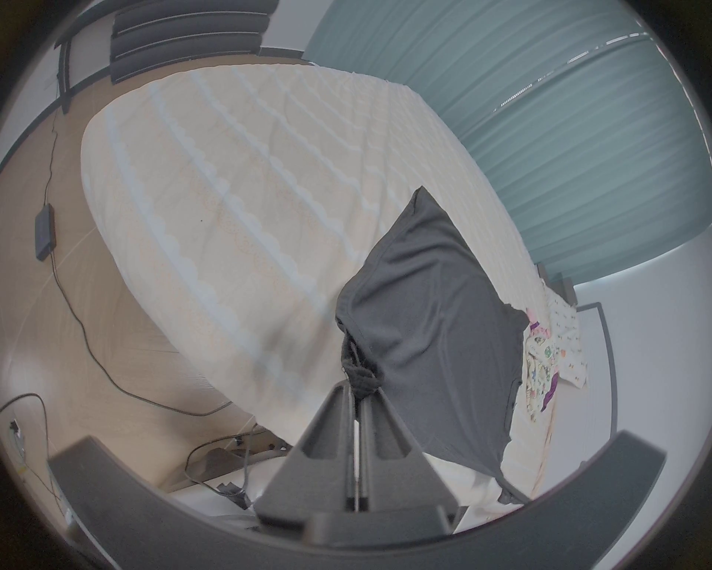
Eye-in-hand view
How far apart are pixel <525, 198> and pixel <458, 118> in real space, point to point? Tell me briefly. Answer: Roughly 0.791 metres.
How far from pixel <404, 277> is pixel <421, 198>? Tell me briefly. Answer: roughly 0.178 metres
Pick the nearer of pixel <329, 365> and pixel <404, 277>. Answer in a sentence. Answer: Pixel <329, 365> is the nearer one.
need distance pixel <315, 339> to pixel <513, 335>
Tell me briefly. Answer: Estimated: 0.589 metres.
Estimate the distance between the camera and pixel <421, 198>. Tell me briefly. Answer: Roughly 0.335 metres from the viewpoint.
Camera distance of pixel <458, 118>? Answer in a sentence. Answer: Its depth is about 1.012 metres.
